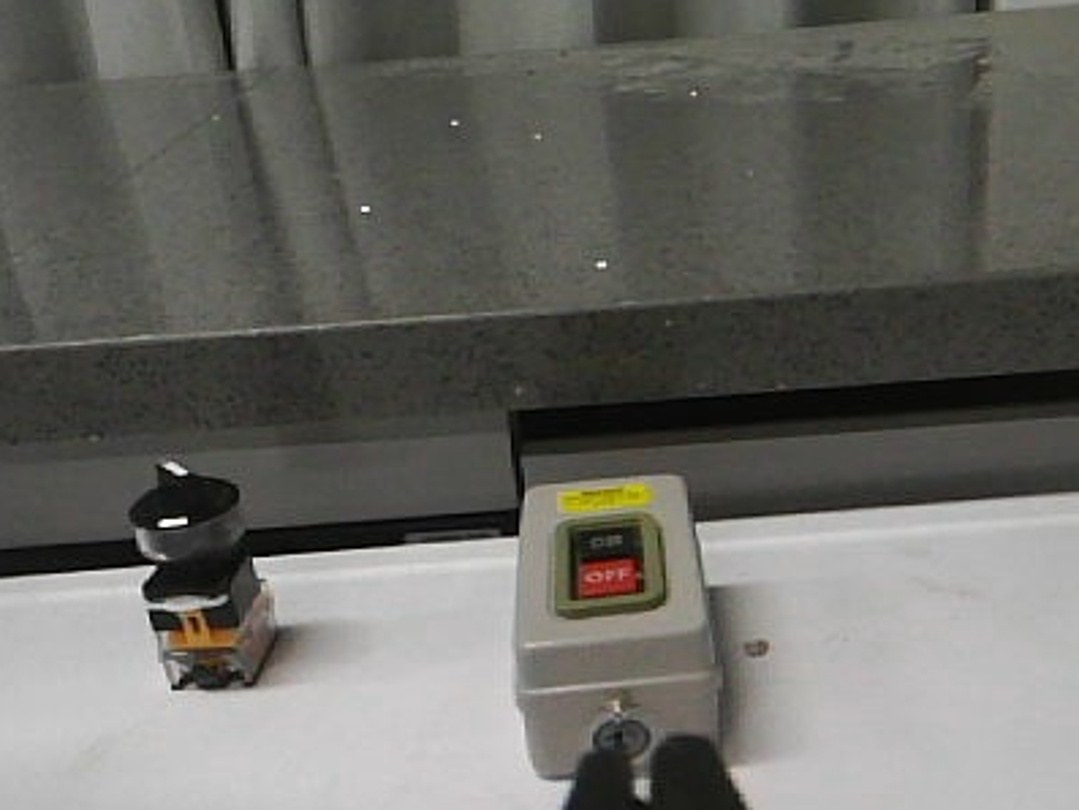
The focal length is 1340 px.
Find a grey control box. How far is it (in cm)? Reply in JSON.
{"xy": [610, 631], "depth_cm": 37.7}
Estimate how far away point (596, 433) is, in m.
0.526
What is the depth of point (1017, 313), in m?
0.486
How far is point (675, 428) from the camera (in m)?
0.528
